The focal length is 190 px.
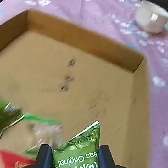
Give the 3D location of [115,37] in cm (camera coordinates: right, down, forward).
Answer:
(6.2, -9.2, 37.1)

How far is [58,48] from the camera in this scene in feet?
0.93

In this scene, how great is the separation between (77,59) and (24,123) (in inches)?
5.23

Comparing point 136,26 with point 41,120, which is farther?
point 136,26

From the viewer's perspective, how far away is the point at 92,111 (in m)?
0.21

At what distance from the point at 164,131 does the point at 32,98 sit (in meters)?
0.17

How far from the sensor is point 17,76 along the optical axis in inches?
8.57

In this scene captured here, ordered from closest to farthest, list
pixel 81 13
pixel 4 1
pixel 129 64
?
pixel 129 64, pixel 4 1, pixel 81 13

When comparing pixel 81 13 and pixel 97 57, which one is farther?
pixel 81 13

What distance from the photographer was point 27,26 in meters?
0.29

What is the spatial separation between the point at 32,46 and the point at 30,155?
167 millimetres

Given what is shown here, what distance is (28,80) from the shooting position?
0.714ft

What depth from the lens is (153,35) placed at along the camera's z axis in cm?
46.3

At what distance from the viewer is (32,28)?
0.30 meters

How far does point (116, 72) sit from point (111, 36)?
116 millimetres

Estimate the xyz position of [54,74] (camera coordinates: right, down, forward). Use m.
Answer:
(-0.036, -0.013, 0.240)

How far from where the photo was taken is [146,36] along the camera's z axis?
0.43 metres
